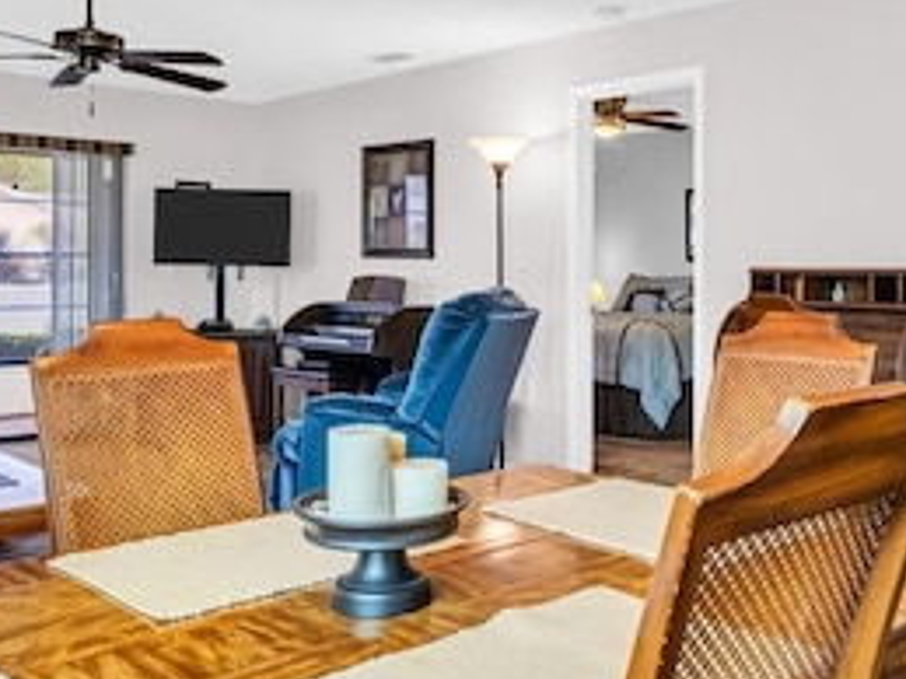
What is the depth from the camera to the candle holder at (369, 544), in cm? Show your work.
Edges: (293, 508), (466, 508)
Actual size across the line of sight ≈ 22.5 cm
Size in the image = 466 − 293 = 173 px
Focal length ≈ 1040 px
Distance from the camera = focal length × actual size ÷ size in the image = 1040 × 22.5 ÷ 173 = 135.3 cm
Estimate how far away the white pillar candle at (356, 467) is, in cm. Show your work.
Edges: (360, 423), (360, 522)
Actual size across the line of sight ≈ 12.9 cm
Size in the image = 522 − 423 = 99 px
Distance from the camera = focal length × actual size ÷ size in the image = 1040 × 12.9 ÷ 99 = 135.5 cm
